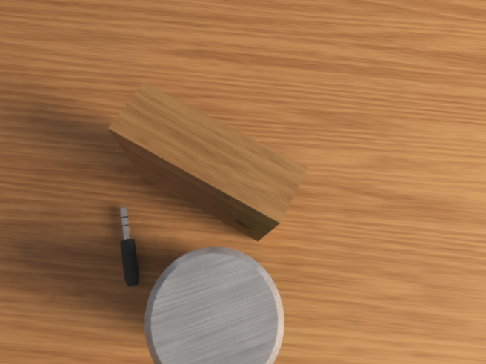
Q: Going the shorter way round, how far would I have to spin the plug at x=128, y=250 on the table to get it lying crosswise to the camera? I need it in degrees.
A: 76
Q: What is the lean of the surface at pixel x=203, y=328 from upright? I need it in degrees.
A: 90
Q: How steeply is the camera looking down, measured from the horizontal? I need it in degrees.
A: 73
